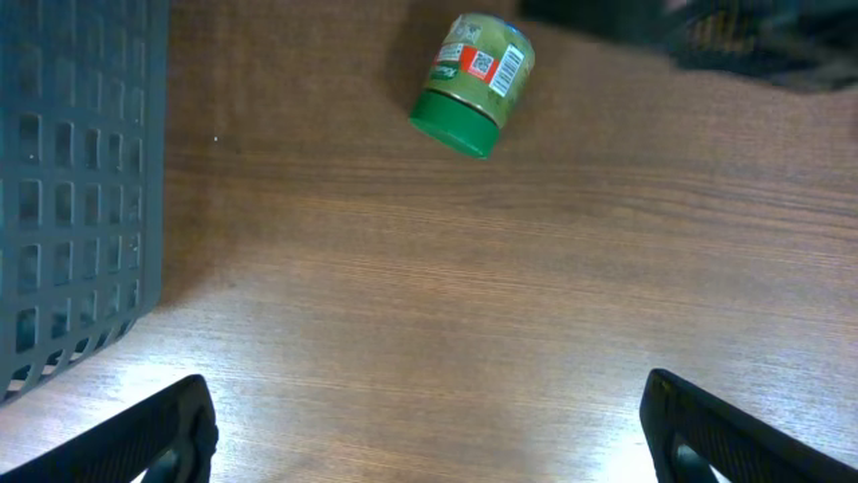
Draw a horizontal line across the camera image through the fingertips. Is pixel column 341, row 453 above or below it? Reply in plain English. Pixel column 341, row 453 appears below the fingertips in the camera image.
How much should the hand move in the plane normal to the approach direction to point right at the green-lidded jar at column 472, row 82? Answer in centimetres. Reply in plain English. The alignment correction needed for the green-lidded jar at column 472, row 82 in the gripper frame is 2.8 centimetres to the right and 4.0 centimetres up.
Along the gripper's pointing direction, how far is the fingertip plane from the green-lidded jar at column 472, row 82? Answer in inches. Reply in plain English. The axial distance from the jaws to the green-lidded jar at column 472, row 82 is 9.5 inches.
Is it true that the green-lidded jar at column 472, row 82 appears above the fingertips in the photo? Yes.
